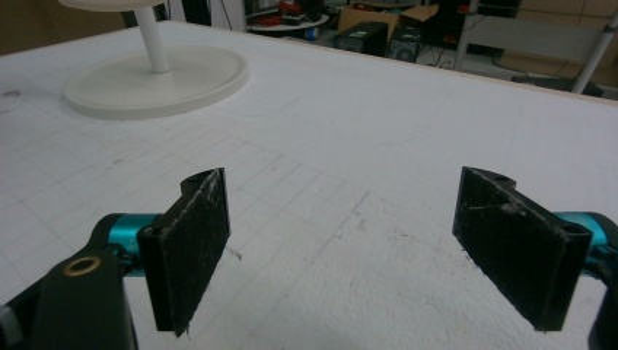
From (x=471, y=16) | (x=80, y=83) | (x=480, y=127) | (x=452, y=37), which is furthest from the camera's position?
(x=452, y=37)

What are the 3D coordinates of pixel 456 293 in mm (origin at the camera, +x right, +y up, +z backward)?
(74, -60, -157)

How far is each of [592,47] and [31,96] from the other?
2.011m

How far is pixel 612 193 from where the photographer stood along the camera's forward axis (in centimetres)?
21.5

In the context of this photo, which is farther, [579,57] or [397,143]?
[579,57]

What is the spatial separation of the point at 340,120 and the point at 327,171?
0.082 meters

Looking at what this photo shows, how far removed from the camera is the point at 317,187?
22.4 centimetres

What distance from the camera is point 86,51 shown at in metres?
0.495

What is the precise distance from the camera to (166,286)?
0.210ft

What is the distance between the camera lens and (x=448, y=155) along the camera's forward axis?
254mm

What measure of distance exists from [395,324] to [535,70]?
8.383 feet

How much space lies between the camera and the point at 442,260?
174 millimetres

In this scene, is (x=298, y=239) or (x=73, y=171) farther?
(x=73, y=171)

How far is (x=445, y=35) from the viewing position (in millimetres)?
2614

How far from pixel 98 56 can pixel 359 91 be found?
1.324 ft

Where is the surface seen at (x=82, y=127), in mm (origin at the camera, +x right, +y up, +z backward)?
(-215, 44, -298)

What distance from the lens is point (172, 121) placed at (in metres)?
0.304
